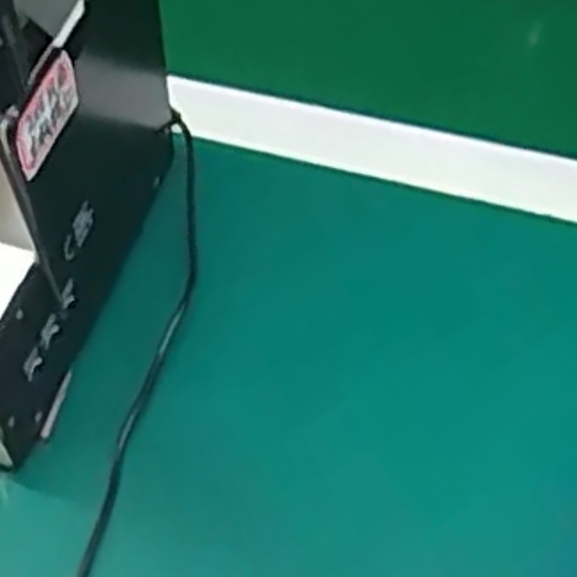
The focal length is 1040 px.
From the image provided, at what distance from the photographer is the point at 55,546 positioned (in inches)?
15.44

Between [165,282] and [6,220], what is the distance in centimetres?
9.4

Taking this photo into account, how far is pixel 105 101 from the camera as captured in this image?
20.23 inches

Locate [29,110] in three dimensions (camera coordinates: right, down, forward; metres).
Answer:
(-0.085, -0.058, 0.335)

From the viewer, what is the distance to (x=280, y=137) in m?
0.522

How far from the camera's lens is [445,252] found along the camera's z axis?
498 millimetres

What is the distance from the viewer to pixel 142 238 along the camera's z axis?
476mm

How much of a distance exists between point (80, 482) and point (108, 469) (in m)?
0.012

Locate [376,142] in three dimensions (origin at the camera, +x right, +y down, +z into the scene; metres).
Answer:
(0.042, -0.072, 0.525)

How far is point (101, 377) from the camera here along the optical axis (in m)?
0.441

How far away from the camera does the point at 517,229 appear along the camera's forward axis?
1.656ft

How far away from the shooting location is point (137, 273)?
0.470 m

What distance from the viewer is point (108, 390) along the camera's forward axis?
437 millimetres

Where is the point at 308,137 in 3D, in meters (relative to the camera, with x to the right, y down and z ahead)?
(0.009, -0.075, 0.521)
